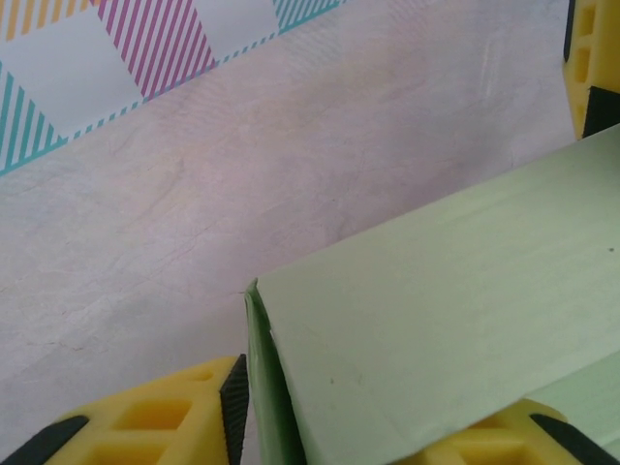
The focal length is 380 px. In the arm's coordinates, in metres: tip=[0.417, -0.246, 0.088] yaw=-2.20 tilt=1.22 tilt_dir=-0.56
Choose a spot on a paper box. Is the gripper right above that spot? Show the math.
Paper box: at (475, 302)
Spot straight below the gripper: (307, 377)
Error right in the image ≈ 0.037 m
Error up in the image ≈ 0.002 m
Image right, in the arm's axes = (cos(yaw), sin(yaw)) = (cos(-2.20), sin(-2.20)) = (-0.589, -0.808)
Image up, in the arm's axes = (-sin(yaw), cos(yaw)) = (0.808, -0.589)
Move = error right · image right + error up · image up = 0.037 · (-0.589, -0.808) + 0.002 · (0.808, -0.589) = (-0.020, -0.031) m
Target = tip + move = (0.417, -0.246) + (-0.020, -0.031) = (0.397, -0.277) m
Length of the move = √((-0.020)² + (-0.031)²) = 0.037 m
Lined up (within 0.02 m)? 0.037 ≥ 0.02, so no
